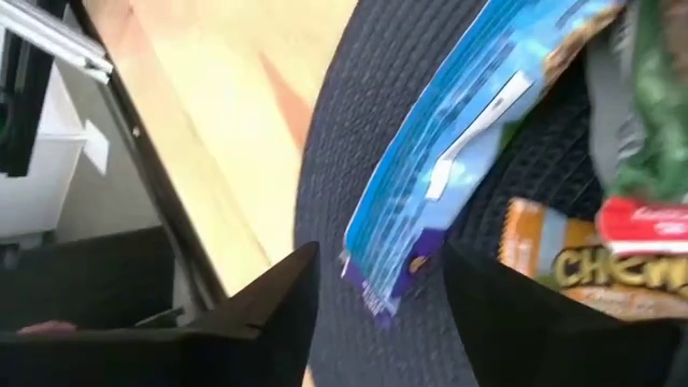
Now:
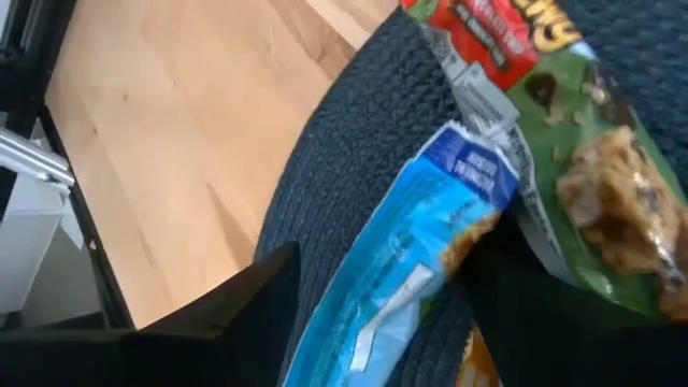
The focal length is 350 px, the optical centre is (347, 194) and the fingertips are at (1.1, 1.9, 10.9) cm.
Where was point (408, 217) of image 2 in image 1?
[506, 29]
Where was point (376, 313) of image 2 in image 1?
[461, 133]
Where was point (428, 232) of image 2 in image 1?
[532, 37]
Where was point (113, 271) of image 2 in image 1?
[159, 156]
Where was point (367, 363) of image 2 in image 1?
[442, 193]
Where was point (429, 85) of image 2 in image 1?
out of view
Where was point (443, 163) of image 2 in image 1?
out of view
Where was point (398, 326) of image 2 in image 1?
[480, 150]
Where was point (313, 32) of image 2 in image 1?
out of view
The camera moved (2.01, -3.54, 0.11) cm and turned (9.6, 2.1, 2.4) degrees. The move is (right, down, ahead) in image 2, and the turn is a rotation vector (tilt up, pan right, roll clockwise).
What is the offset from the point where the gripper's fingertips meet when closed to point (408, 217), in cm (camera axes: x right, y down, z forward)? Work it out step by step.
Match in image 1: (506, 29)
Lens distortion: small
Corrected for the turn = (506, 29) rotated by (-9.6, -2.1, -2.4) degrees = (476, 92)
Shift in y = 92 - 217 = -125 px
Pixels from centre = 92 - 194 = -102 px
Depth = (focal length * move down - pixels from centre * move ahead) / shift = (350 * (-3.54) - (-102) * 0.11) / (-125) = (-1239 - (-11.22)) / (-125) = -1227.78 / (-125) = 9.8 cm
Right of the camera = (x - centre x) * depth / focal length = (408 - 347) * 9.8 / 350 = 1.7 cm
Down from the camera = (y - centre y) * depth / focal length = (217 - 194) * 9.8 / 350 = 0.6 cm
Offset = (right, down, depth) - fingertips = (1.7, 0.6, 9.8) - (1.1, 1.9, 10.9) = (0.6, -1.3, -1.1) cm
If I closed now, would that point be between the fingertips? maybe
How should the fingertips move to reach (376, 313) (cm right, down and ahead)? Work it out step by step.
Match in image 1: (461, 133)
Lens distortion: small
Corrected for the turn = (461, 133) rotated by (-9.6, -2.1, -2.4) degrees = (444, 188)
Shift in y = 188 - 313 = -125 px
Pixels from centre = 188 - 194 = -6 px
Depth = (focal length * move down - pixels from centre * move ahead) / shift = (350 * (-3.54) - (-6) * 0.11) / (-125) = (-1239 - (-0.66)) / (-125) = -1238.34 / (-125) = 9.9 cm
Right of the camera = (x - centre x) * depth / focal length = (376 - 347) * 9.9 / 350 = 0.8 cm
Down from the camera = (y - centre y) * depth / focal length = (313 - 194) * 9.9 / 350 = 3.4 cm
Offset = (right, down, depth) - fingertips = (0.8, 3.4, 9.9) - (1.1, 1.9, 10.9) = (-0.3, 1.5, -1.0) cm
If I closed now, would that point be between the fingertips? maybe
